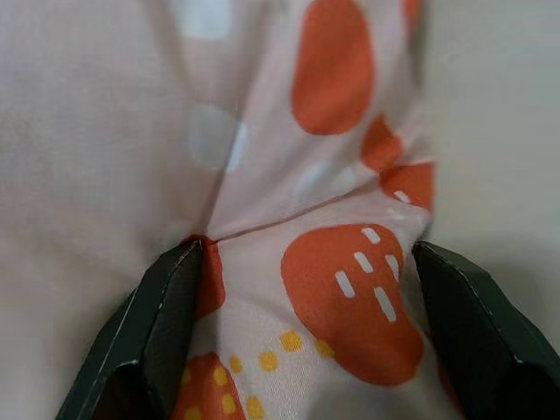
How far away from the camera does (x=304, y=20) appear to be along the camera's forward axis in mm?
84

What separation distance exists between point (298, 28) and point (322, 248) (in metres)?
0.055

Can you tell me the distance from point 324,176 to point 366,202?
0.055 feet

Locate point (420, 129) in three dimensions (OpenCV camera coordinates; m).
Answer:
(0.045, -0.026, 0.114)

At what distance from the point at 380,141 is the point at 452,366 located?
0.062 meters

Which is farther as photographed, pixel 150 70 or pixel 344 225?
pixel 344 225

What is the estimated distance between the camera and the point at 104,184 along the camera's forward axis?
80 millimetres

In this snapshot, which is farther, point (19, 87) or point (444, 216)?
point (444, 216)

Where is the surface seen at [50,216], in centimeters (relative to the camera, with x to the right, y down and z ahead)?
(-4.9, 0.1, 7.6)

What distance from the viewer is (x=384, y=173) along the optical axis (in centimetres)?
11.0

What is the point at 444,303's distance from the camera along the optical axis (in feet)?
0.287

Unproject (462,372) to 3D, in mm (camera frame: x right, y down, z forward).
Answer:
(41, 36, 80)

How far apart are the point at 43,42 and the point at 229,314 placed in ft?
0.234

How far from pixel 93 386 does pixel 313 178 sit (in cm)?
6.8

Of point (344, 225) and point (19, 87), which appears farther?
point (344, 225)

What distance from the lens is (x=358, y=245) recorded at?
0.095 m

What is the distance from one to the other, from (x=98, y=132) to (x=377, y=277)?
0.073m

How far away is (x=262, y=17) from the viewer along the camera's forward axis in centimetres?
8.3

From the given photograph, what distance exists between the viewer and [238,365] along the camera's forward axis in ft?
0.282

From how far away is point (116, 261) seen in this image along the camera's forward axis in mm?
86

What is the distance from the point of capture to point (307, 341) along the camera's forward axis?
83mm
